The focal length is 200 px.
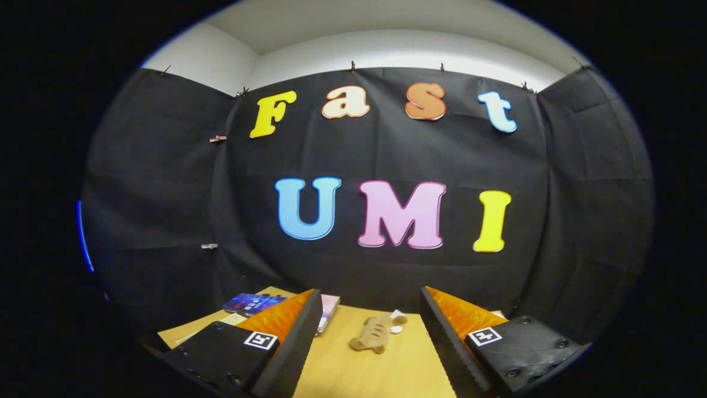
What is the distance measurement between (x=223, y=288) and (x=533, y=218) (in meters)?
1.801

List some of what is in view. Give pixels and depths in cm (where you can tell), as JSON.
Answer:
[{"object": "wooden table", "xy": [354, 379]}, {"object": "small tan shoe", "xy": [373, 337], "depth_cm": 46.7}, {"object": "black cloth wall", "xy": [161, 215]}, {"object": "pale flat sheet", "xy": [227, 320]}]

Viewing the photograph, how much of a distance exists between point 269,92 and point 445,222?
4.543ft

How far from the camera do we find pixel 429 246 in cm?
75.4

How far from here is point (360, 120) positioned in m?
0.880

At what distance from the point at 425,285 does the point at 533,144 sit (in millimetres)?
971

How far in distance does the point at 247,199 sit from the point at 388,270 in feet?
2.812

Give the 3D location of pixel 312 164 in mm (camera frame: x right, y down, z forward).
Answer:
(-197, -186, 916)

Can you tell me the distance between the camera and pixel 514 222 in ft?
2.175

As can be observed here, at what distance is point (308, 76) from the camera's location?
101.0cm

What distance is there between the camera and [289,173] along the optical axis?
3.097 ft

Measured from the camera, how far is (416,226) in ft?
2.543

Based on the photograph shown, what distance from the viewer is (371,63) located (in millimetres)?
926

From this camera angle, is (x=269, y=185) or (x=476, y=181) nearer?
(x=476, y=181)

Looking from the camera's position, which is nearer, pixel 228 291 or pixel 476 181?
pixel 476 181

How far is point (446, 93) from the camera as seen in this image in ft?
2.607

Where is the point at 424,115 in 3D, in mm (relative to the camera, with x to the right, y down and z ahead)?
(322, -460, 816)
